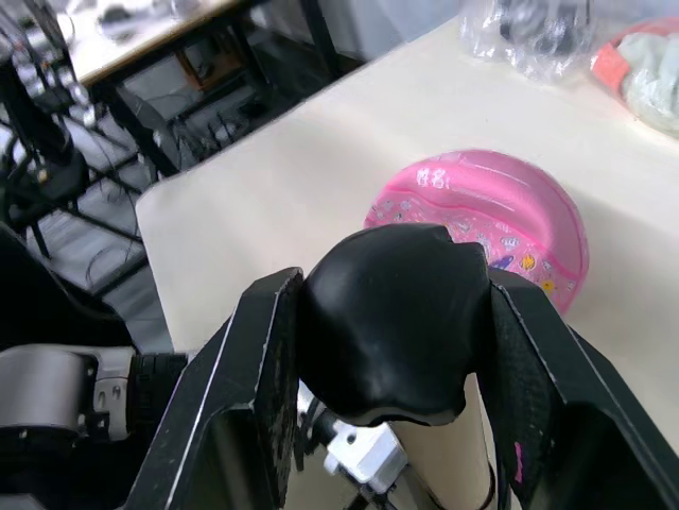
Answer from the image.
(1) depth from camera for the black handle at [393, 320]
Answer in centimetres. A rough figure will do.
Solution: 8 centimeters.
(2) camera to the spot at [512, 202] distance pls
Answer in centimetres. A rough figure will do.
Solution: 29 centimeters.
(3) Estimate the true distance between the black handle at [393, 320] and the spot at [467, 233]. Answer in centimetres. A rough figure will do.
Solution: 25 centimeters.
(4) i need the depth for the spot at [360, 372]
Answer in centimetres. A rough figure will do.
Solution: 7 centimeters.
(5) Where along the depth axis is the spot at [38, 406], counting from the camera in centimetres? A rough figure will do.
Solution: 28 centimeters.
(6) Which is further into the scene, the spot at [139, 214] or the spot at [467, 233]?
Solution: The spot at [139, 214].
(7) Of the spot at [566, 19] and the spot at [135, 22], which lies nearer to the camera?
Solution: The spot at [566, 19].
